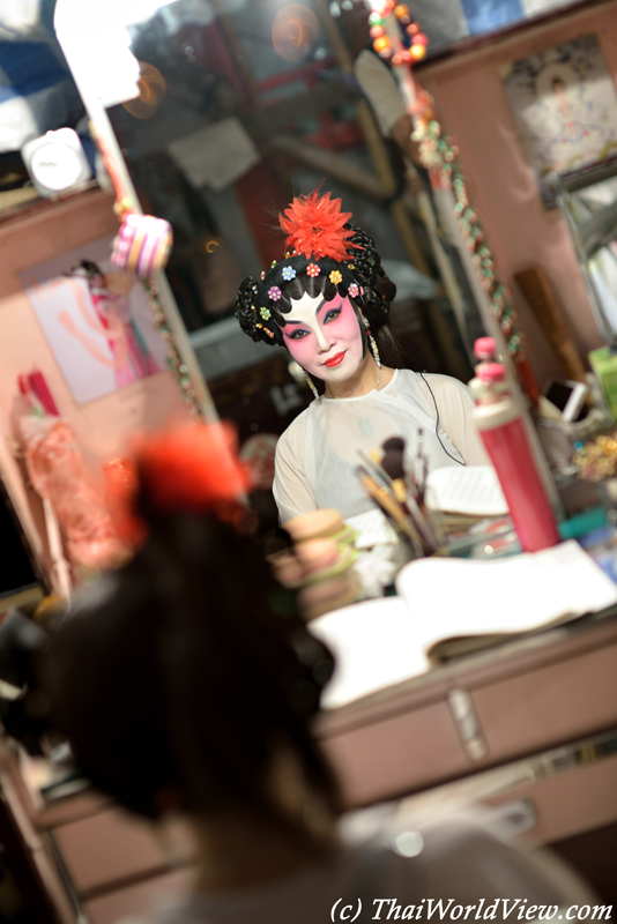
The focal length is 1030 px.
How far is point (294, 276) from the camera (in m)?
1.25
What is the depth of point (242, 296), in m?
1.28
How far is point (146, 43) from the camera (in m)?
1.25
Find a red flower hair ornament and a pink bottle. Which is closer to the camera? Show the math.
Red flower hair ornament: at (179, 477), depth ≈ 80.0 cm
Pink bottle: at (513, 462), depth ≈ 125.8 cm
Compare the depths: 80.0 < 125.8
Closer to the camera: red flower hair ornament
